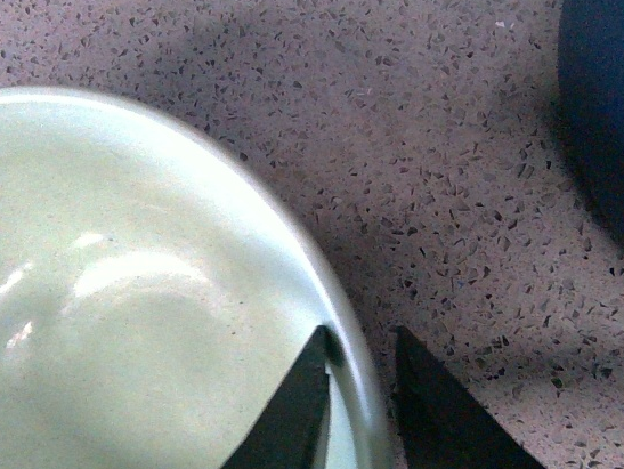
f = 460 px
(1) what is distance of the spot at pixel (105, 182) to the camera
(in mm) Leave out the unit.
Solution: 116
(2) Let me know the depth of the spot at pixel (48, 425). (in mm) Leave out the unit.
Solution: 130
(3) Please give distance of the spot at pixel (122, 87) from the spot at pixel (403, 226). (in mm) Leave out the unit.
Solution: 97
